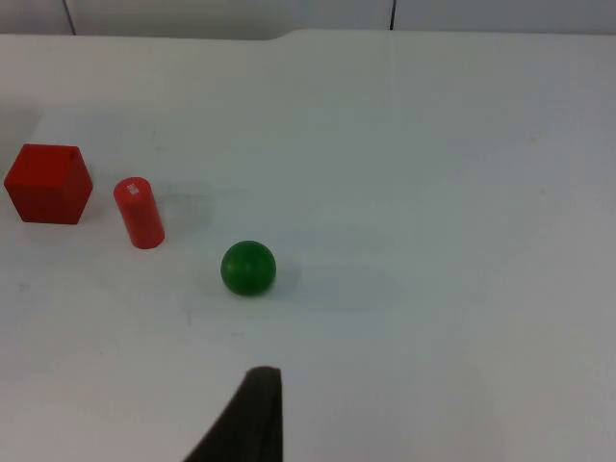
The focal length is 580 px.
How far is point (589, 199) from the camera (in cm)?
54.4
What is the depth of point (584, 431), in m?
0.400
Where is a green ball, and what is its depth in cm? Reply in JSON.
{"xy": [248, 268], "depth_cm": 45.0}
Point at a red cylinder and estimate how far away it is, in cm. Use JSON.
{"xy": [139, 212], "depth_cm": 46.9}
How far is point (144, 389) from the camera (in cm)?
41.9
